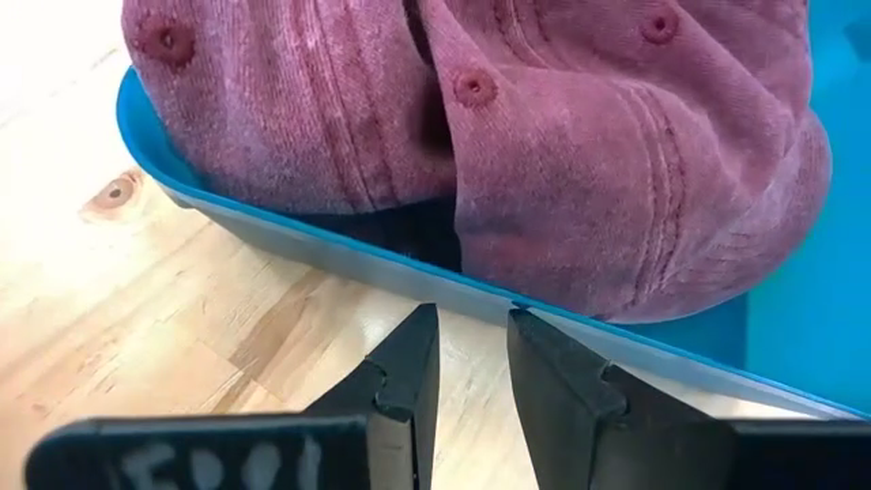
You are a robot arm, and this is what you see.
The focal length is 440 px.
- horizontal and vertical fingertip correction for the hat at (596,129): Right: 2.5 cm and up: 4.7 cm
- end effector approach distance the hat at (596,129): 0.6 cm
